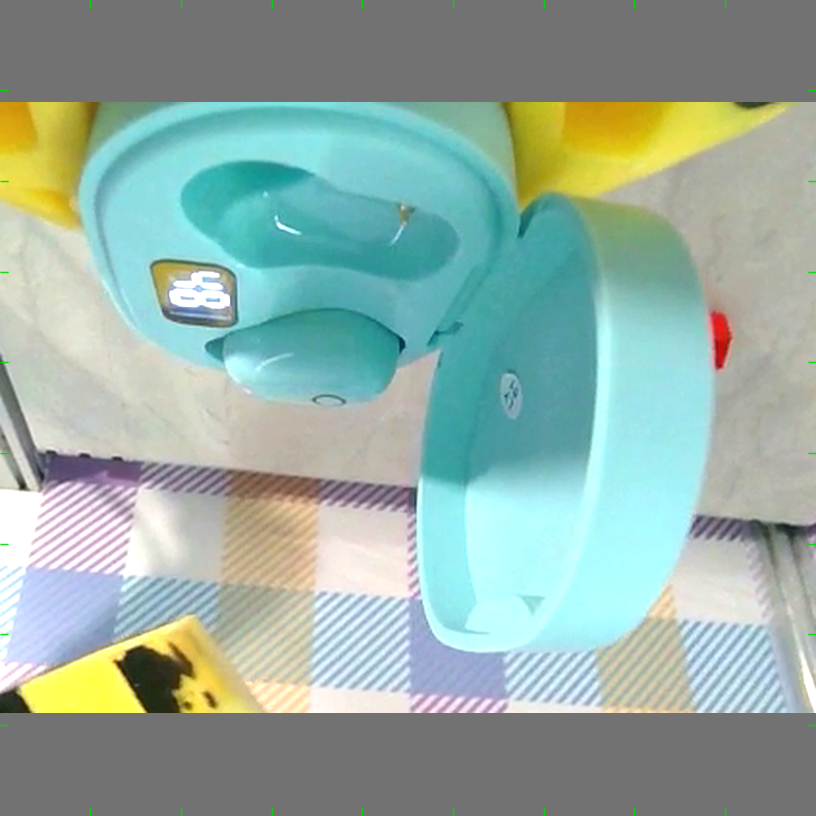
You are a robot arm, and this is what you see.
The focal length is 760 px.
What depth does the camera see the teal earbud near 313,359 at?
It's roughly 0.083 meters from the lens.
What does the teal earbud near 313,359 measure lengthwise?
I'd say 0.020 meters.
